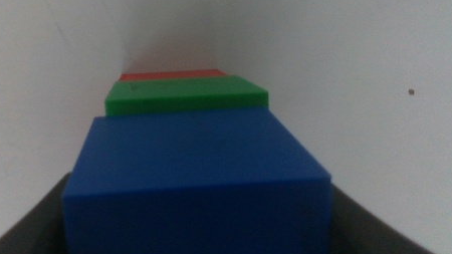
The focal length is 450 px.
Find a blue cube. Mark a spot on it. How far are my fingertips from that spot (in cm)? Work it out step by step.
Where the fingertips would meet: pixel (192, 206), depth ≈ 11.9 cm
Blue cube: pixel (199, 190), depth ≈ 9.7 cm
Ahead = object depth - fingertip depth = 9.7 - 11.9 = -2.2 cm
Right of the fingertips ≈ 0.1 cm
Down from the fingertips ≈ -0.9 cm
Straight-line distance = √(ahead² + right² + down²) = √((-2.2)² + 0.1² + (-0.9)²) = 2.4 cm
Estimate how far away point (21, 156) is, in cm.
23.4
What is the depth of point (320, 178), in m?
0.101
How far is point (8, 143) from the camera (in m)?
0.233
